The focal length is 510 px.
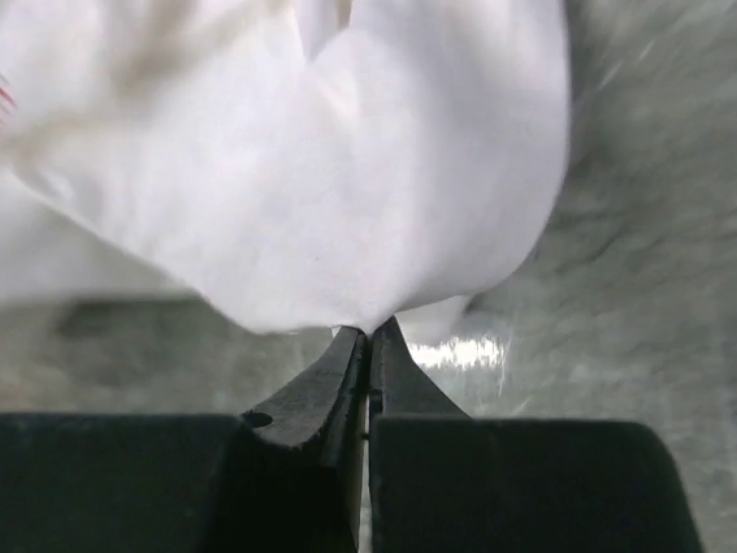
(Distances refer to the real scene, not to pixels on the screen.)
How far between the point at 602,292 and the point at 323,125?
0.472 ft

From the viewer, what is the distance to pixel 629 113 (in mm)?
213

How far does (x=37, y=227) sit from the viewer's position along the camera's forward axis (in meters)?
0.265

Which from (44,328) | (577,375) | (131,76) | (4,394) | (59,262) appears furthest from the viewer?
(4,394)

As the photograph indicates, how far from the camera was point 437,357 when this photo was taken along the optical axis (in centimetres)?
26.3

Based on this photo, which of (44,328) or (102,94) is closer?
(102,94)

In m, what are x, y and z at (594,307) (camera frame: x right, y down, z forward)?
(0.103, 0.014, 0.228)

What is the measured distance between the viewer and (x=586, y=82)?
8.59 inches

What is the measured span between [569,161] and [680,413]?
12.1 cm

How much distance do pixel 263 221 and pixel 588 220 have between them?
0.146m

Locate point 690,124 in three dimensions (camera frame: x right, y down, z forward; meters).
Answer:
(0.134, -0.063, 0.204)

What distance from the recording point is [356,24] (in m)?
0.204

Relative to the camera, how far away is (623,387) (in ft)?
0.746

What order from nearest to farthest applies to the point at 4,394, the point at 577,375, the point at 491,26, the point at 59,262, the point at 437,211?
the point at 437,211 → the point at 491,26 → the point at 577,375 → the point at 59,262 → the point at 4,394

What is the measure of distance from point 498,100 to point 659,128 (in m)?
0.074

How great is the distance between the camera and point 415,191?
0.184m

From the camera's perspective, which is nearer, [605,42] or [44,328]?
[605,42]

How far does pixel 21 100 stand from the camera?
268mm

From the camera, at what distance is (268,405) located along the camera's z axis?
0.086 metres

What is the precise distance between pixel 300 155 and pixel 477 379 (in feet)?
0.452

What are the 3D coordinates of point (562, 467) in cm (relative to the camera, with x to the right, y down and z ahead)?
(1.2, 1.2, 3.2)

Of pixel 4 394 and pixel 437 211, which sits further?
pixel 4 394
